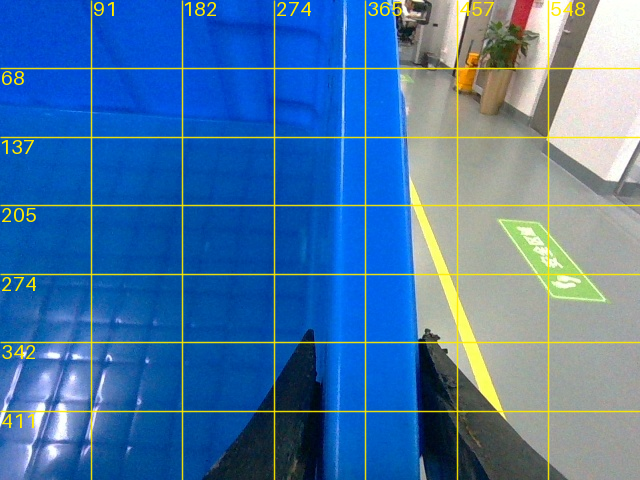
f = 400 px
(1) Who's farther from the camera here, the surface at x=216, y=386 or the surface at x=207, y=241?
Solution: The surface at x=207, y=241.
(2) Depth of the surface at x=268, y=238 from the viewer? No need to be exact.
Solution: About 25 centimeters.
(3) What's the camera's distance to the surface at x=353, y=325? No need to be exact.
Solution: About 7 centimeters.
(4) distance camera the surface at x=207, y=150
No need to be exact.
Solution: About 27 centimeters.
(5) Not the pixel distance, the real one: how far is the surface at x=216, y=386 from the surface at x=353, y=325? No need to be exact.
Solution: About 16 centimeters.
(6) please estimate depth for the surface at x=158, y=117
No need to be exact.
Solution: About 28 centimeters.
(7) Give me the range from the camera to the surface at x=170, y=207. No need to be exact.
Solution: About 25 centimeters.
